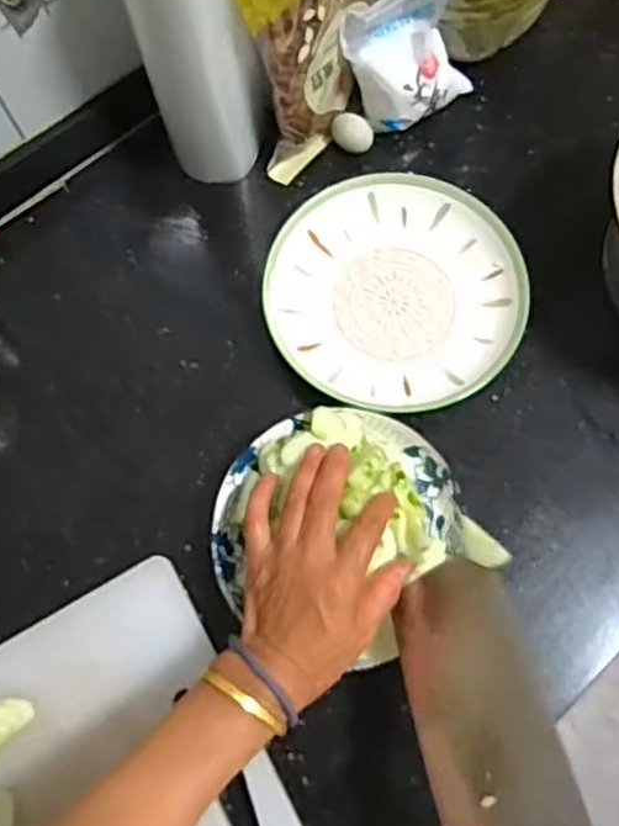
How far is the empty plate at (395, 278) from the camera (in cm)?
61.3
